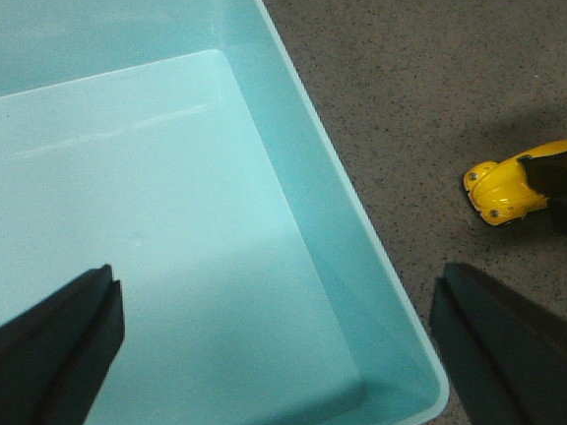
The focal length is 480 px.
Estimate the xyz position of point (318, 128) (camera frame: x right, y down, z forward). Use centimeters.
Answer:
(1.9, -4.6, 26.3)

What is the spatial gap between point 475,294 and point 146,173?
302 mm

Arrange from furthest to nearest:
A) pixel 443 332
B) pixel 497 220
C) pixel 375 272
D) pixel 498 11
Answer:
pixel 498 11 → pixel 497 220 → pixel 375 272 → pixel 443 332

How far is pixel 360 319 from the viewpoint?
281mm

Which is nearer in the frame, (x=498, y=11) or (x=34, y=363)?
(x=34, y=363)

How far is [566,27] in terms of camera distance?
1.496 ft

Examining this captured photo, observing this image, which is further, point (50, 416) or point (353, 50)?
point (353, 50)

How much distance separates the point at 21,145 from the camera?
1.168 ft

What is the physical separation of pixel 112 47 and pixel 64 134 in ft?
0.25

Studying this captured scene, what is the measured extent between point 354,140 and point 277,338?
16.6cm

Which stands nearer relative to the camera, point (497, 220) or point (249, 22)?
point (249, 22)

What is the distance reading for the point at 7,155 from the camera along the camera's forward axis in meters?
0.35

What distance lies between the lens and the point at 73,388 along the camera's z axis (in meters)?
0.09

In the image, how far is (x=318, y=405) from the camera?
301 mm

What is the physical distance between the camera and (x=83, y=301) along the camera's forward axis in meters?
0.09

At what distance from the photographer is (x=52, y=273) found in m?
0.32

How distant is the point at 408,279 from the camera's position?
340mm

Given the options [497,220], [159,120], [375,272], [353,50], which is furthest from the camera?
[353,50]

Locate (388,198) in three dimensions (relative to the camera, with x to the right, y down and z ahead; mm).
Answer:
(79, -11, 364)

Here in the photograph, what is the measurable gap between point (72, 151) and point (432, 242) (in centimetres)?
27.3

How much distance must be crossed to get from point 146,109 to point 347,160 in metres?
0.16

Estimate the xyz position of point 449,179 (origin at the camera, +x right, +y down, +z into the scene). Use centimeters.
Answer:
(12.8, -2.6, 37.5)

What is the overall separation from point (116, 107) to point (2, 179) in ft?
0.32
